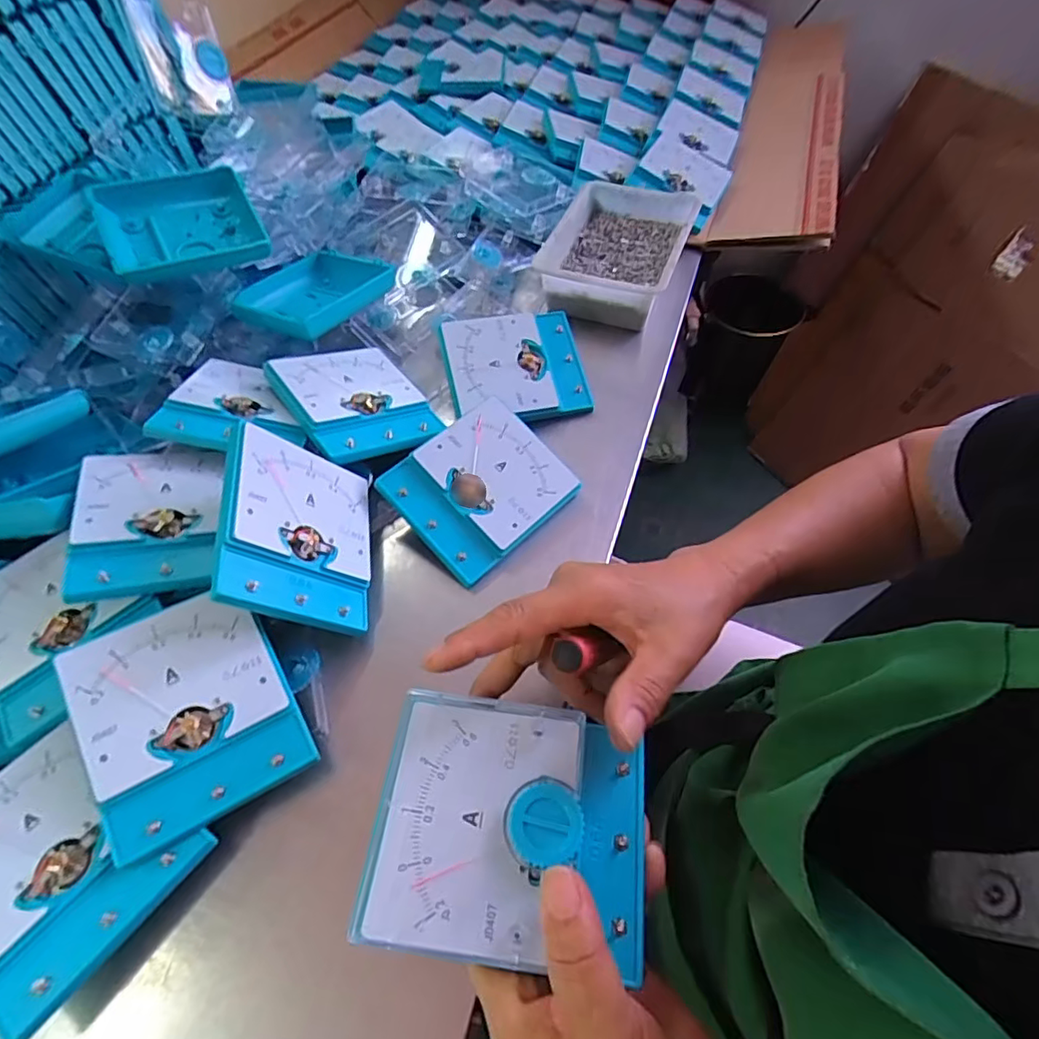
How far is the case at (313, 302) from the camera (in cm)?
49.7
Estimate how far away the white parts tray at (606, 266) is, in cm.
56.8
